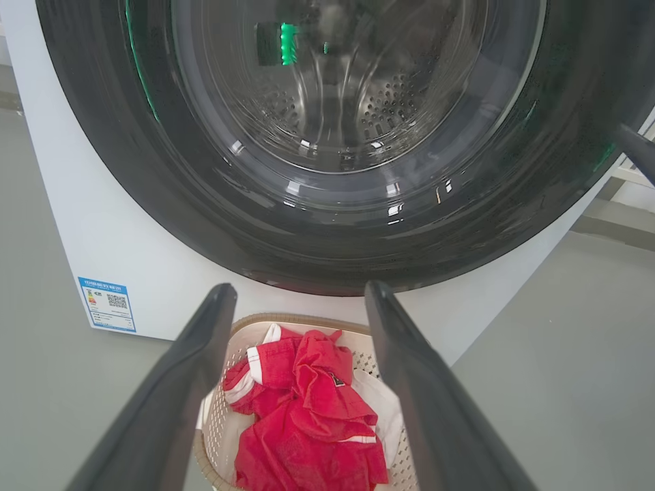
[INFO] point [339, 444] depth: 16 inches.
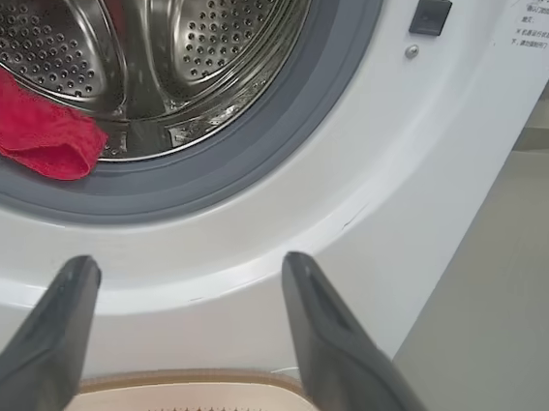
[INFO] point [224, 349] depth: 17 inches.
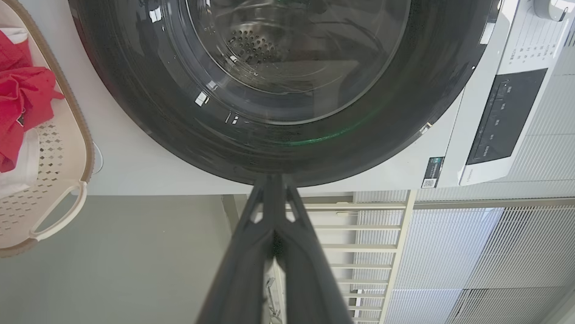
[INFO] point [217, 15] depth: 16 inches.
